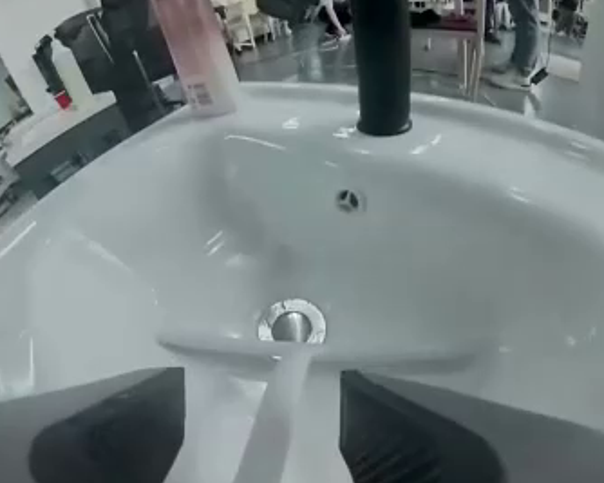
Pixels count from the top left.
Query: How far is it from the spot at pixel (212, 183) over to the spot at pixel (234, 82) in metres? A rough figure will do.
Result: 0.13
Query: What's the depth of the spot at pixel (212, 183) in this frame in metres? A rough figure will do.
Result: 0.30
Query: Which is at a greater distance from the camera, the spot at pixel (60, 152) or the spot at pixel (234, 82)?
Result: spot at pixel (60, 152)
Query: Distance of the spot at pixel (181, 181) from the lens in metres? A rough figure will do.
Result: 0.29
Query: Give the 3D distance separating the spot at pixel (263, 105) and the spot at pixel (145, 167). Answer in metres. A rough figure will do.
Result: 0.15
